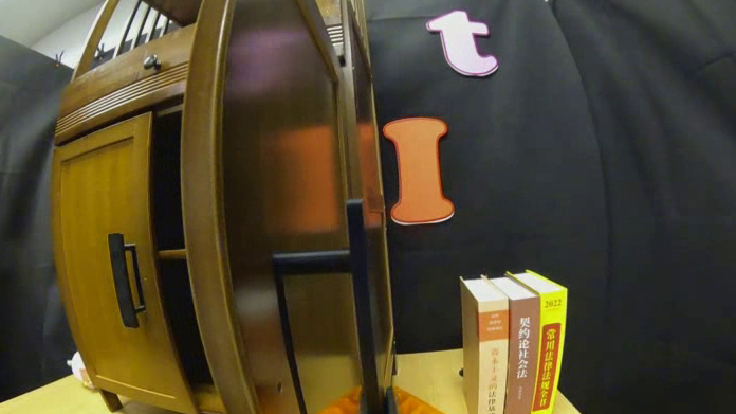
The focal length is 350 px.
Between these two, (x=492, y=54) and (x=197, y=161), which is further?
(x=492, y=54)

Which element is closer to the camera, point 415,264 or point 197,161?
point 197,161

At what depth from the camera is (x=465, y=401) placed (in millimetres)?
553

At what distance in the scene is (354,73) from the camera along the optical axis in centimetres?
40.9

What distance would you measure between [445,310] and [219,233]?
904mm

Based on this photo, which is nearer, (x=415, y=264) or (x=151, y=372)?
(x=151, y=372)

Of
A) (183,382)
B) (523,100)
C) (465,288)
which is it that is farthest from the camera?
(523,100)

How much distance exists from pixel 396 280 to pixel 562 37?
1071 mm

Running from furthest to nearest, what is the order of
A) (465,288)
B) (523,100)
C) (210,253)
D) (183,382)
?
(523,100) > (465,288) > (183,382) > (210,253)

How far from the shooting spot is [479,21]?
944 mm

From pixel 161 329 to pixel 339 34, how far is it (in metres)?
0.53

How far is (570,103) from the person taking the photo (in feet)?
2.84

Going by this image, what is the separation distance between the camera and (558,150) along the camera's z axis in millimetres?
869

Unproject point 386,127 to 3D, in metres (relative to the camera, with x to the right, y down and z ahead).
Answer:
(0.052, -0.257, 0.939)

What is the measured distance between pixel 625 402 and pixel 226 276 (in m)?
1.13

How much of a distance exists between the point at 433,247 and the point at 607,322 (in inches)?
24.18

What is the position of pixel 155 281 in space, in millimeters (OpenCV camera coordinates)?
(-302, 113, 402)

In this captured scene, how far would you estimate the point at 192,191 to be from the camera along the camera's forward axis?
0.342 ft

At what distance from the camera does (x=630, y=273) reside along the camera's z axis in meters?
0.71

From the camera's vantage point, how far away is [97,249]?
419mm

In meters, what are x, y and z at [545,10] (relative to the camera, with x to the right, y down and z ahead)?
(0.625, -0.818, 0.895)

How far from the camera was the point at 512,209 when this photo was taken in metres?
0.89

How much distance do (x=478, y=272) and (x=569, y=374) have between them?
0.50 metres
